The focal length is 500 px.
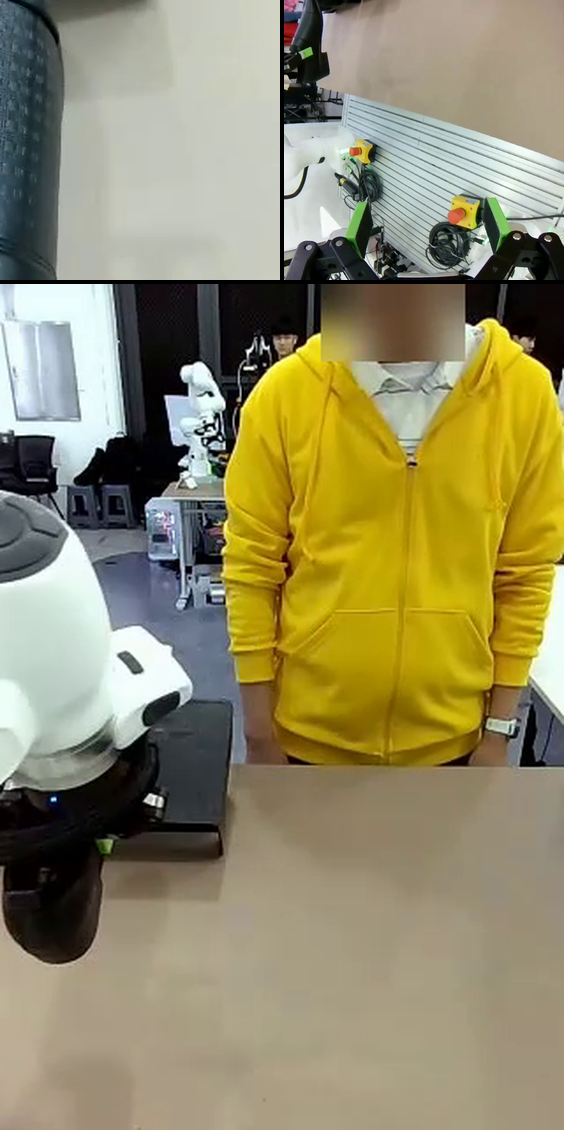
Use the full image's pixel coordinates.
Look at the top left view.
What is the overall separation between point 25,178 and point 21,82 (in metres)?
0.024

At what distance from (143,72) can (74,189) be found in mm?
105

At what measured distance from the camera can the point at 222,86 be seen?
1.281ft

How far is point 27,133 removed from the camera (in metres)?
0.122

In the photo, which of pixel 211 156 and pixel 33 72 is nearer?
pixel 33 72

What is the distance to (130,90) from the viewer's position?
0.387 meters

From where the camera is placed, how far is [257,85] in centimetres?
39.2

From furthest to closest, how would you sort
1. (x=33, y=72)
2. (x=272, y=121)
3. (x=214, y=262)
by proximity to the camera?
(x=272, y=121), (x=214, y=262), (x=33, y=72)

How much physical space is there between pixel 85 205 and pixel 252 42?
0.618 feet

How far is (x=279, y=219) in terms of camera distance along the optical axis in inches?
14.40

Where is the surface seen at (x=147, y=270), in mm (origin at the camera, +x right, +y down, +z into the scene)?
(7, 93, 352)

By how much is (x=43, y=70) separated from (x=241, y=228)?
265mm

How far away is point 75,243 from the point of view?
356 mm

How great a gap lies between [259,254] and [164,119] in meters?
0.122

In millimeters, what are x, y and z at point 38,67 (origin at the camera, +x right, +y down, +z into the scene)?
(-26, -19, 130)

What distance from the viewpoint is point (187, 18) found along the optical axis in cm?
40.5

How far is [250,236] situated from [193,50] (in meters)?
0.149

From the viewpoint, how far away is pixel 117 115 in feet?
1.251

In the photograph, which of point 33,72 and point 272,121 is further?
point 272,121

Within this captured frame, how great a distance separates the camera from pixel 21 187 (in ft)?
0.384

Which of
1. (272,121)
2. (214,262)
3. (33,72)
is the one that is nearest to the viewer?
(33,72)

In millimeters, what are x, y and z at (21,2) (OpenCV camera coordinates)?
(-30, -37, 129)
